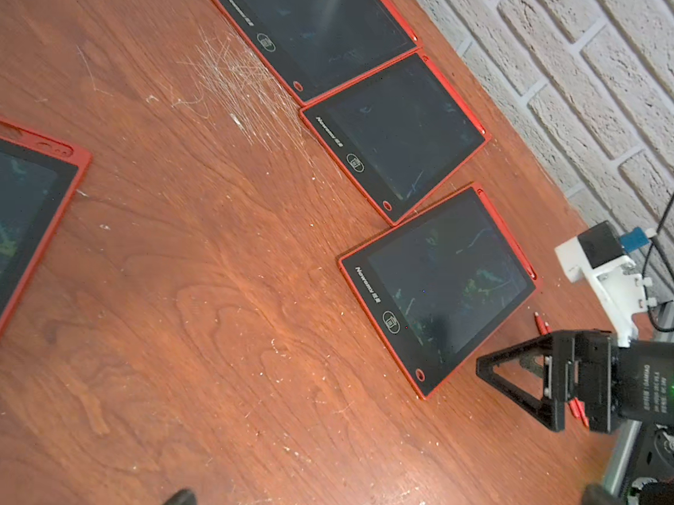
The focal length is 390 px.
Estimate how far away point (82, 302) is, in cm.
25.5
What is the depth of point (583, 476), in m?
0.40
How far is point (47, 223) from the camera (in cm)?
25.9
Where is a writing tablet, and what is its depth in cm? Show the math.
Position in the image: (398, 131)
Endpoints: (359, 81), (440, 183)
Apparent span = √((440 − 359)² + (183 − 81)²) = 130 px
True span ≈ 14.0 cm
Depth = focal length × true span ÷ apparent span = 390 × 14.0 ÷ 130 = 42.0 cm
